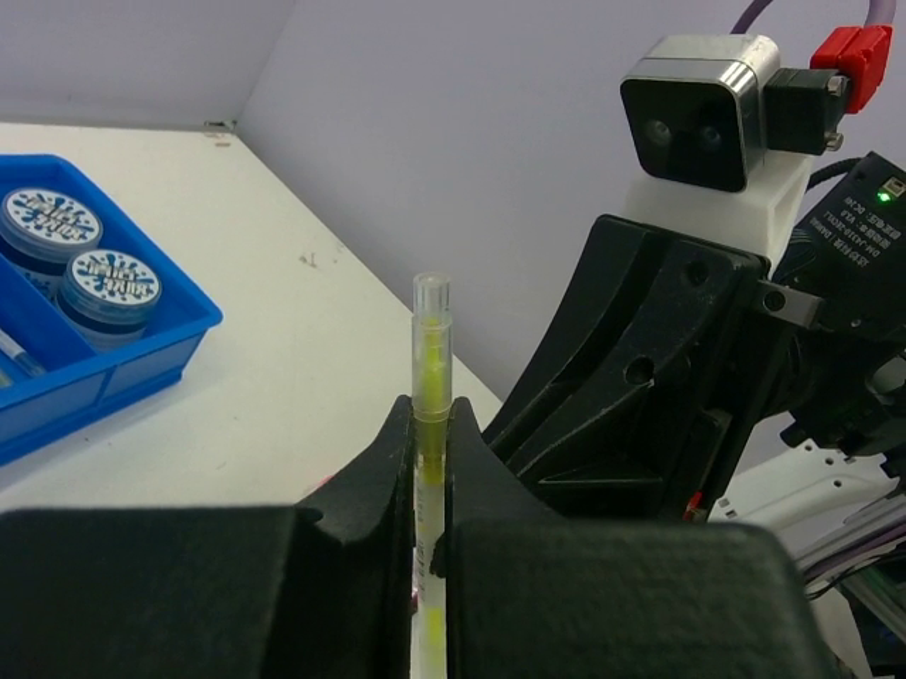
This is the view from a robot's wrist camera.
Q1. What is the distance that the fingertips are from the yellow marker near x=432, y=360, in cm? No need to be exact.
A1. 3 cm

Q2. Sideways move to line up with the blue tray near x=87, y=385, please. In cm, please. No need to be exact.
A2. left by 24 cm

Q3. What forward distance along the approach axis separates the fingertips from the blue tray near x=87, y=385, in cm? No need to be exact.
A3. 14 cm

